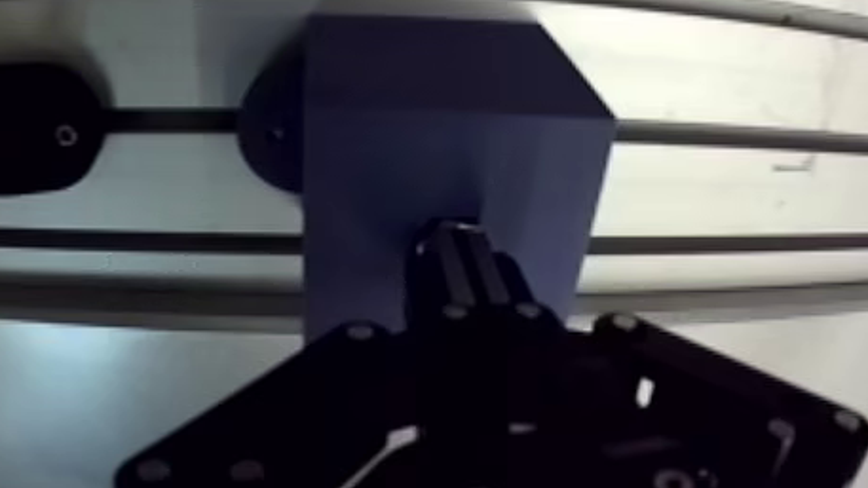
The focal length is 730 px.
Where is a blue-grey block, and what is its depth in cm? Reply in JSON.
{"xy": [458, 118], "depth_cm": 16.4}
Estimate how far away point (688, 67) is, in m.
0.229
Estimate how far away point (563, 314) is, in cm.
18.9
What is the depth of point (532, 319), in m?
0.133
